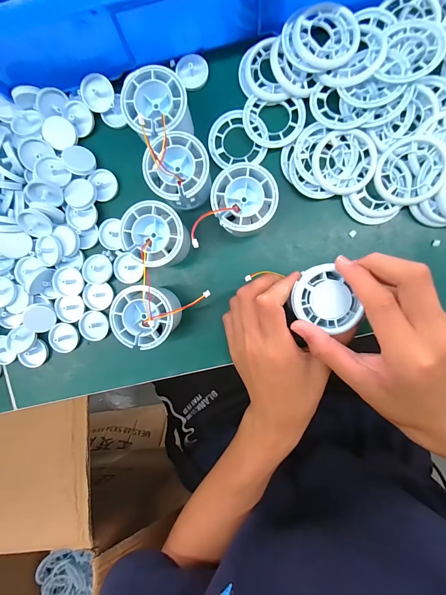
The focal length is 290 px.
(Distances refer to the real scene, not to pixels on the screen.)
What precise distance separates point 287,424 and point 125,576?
0.764ft

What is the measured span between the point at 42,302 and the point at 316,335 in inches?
10.70

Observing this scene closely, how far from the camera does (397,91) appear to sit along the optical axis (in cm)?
24.6

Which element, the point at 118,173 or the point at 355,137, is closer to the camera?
the point at 355,137

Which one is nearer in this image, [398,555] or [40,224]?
[398,555]

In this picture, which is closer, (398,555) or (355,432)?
(398,555)

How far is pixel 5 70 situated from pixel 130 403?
39.44 inches

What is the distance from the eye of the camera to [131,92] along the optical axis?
243mm

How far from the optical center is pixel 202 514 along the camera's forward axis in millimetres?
315

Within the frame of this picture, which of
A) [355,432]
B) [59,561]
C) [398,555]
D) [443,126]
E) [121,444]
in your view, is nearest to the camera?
[398,555]

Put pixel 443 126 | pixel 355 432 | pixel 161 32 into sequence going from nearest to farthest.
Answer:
pixel 443 126 → pixel 161 32 → pixel 355 432

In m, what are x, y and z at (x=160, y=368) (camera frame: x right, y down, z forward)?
(-0.066, 0.075, 0.308)

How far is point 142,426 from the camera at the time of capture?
919 mm

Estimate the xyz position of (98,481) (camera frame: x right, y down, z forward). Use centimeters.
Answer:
(-21.5, 31.8, 50.4)

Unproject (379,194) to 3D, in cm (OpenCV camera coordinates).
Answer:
(14.7, -9.7, 27.5)

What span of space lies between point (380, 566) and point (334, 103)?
1.267ft

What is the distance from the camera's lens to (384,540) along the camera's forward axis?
0.770 feet

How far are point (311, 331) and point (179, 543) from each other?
0.285 metres

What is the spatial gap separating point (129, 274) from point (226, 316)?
0.365ft

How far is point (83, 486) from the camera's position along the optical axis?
354mm

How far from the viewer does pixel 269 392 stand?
0.841ft

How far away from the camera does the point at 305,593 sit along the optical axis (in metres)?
0.221

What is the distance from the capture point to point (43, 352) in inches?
12.25
